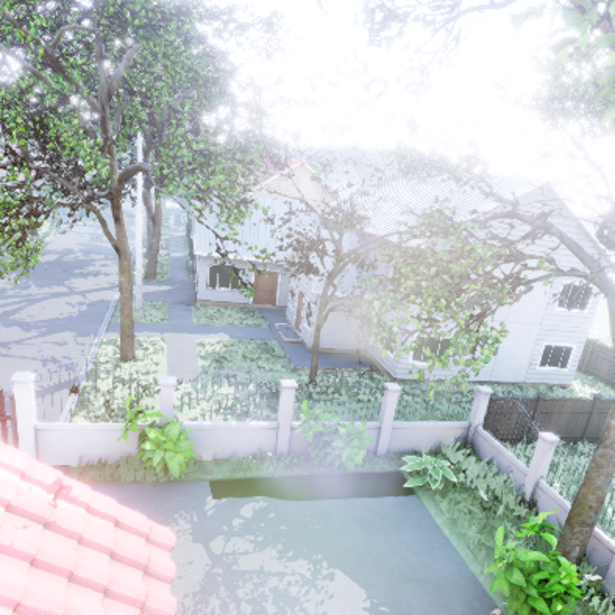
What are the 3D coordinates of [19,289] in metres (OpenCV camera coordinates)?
(-15.99, -0.70, 29.94)

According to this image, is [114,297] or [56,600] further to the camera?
[114,297]

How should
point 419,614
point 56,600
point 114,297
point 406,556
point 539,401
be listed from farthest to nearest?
point 114,297 > point 539,401 > point 406,556 > point 419,614 > point 56,600

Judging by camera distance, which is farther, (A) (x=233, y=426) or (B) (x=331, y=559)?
(A) (x=233, y=426)

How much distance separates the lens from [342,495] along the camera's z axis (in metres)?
13.3

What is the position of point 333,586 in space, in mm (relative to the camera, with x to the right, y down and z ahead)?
(544, 6005, 9957)

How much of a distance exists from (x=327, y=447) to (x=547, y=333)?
14457 millimetres

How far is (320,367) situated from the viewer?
22.7m

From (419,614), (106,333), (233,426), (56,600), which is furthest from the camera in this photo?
(106,333)

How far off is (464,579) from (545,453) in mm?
4355

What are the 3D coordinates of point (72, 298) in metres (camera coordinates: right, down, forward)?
(-12.99, -0.20, 29.50)

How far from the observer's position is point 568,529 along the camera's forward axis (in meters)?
10.5

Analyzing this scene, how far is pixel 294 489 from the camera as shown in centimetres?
1335

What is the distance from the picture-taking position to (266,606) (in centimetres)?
928

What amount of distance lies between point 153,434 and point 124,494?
2.01 meters

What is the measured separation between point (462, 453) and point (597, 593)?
626 centimetres

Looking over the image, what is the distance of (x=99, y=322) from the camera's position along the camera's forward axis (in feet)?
85.4

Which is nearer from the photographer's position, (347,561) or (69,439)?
(347,561)

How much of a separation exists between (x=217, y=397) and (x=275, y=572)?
8559 millimetres

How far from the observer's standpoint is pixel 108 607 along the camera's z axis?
4736 millimetres

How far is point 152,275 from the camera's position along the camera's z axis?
36531 mm

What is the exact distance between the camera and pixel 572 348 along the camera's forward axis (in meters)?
23.8

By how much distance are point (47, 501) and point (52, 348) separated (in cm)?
1807
